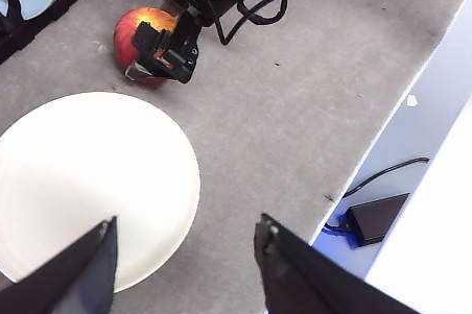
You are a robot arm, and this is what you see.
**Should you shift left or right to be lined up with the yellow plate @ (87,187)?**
I'm going with left.

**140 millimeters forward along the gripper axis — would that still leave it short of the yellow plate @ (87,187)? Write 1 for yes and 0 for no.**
1

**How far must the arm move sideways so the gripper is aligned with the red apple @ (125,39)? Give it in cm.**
For the red apple @ (125,39): 6.1 centimeters to the left.

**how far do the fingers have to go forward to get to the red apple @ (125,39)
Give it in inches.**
14.1 inches along the approach axis.

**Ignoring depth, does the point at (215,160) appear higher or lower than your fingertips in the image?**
In the image, the point at (215,160) appears higher than the fingertips.

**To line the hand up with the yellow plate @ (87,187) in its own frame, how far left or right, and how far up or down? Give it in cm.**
Aligning the claw with the yellow plate @ (87,187) in the tool frame takes 9.5 centimeters to the left and 13.1 centimeters down.

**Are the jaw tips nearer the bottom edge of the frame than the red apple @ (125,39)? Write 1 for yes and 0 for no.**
1.

